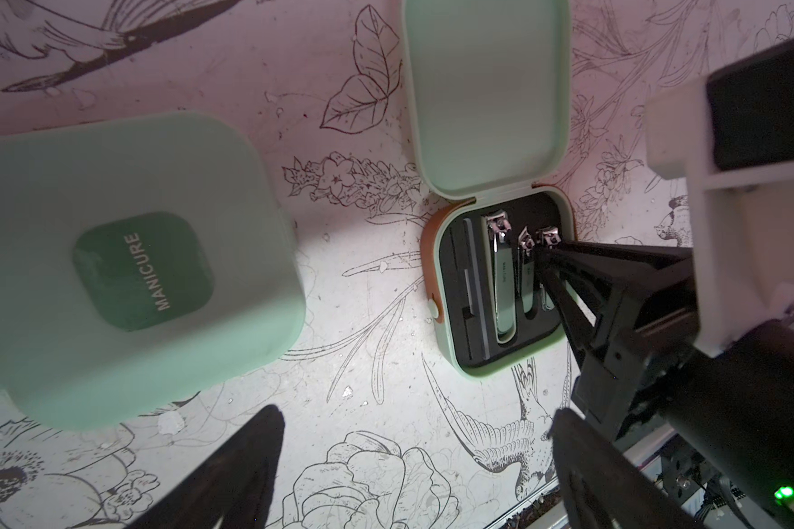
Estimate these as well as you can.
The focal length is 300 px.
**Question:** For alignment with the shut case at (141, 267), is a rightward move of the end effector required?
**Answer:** no

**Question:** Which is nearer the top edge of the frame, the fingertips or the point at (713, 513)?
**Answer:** the fingertips

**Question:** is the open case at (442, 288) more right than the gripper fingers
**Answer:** yes

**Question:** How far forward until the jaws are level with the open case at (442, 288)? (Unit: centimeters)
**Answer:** 9.4

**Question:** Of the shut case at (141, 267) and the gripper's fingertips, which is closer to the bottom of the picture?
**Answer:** the gripper's fingertips

